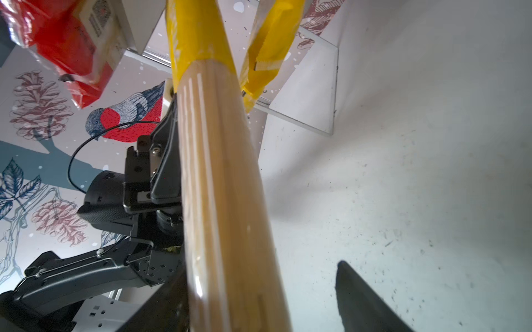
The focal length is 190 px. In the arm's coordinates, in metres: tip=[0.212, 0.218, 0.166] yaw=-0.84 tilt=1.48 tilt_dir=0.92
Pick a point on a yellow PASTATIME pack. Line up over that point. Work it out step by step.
Yellow PASTATIME pack: pixel (224, 187)
Spot straight below the gripper: (456, 311)
Error right in the picture ≈ 0.036 m, ignoring height (the point only appears left of the landing spot because of the viewpoint)
Error up in the picture ≈ 0.008 m
Picture right, in the arm's axes = (cos(yaw), sin(yaw)) = (cos(-0.84), sin(-0.84)) = (0.667, -0.745)
Picture up, in the arm's axes = (-sin(yaw), cos(yaw)) = (0.745, 0.667)
Move = error right * picture right + error up * picture up = 0.036 * (0.667, -0.745) + 0.008 * (0.745, 0.667) = (0.030, -0.021) m
New position = tip + move = (0.212, 0.218) + (0.030, -0.021) = (0.242, 0.197) m
Length of the move = sqrt(0.030^2 + (-0.021)^2) = 0.037 m
Lined up before the move (within 0.02 m)? 0.037 >= 0.02, so no
